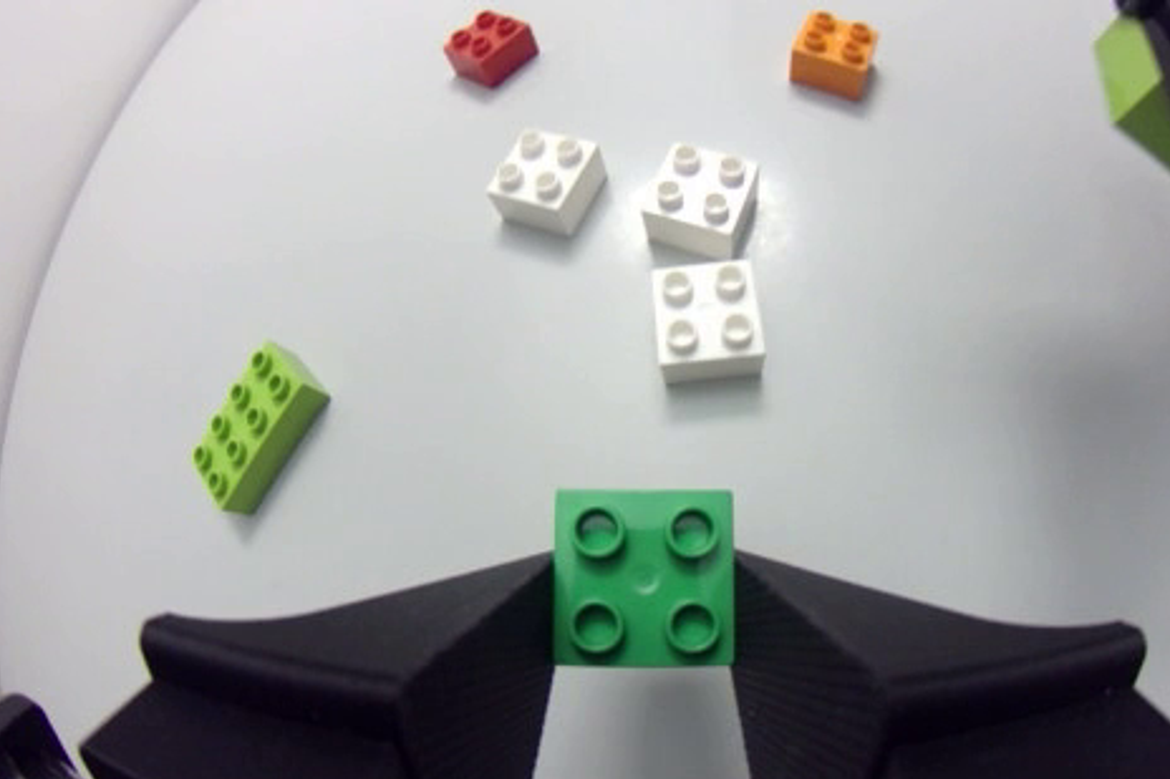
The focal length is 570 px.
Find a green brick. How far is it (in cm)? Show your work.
Location: (646, 576)
Endpoints: (644, 490), (644, 666)
Apparent span = 666 - 490 = 176 px
True span: about 3.0 cm
Depth = focal length * true span / apparent span = 570 * 3.0 / 176 = 9.7 cm
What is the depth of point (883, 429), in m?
0.17
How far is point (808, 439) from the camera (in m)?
0.17
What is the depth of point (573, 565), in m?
0.09
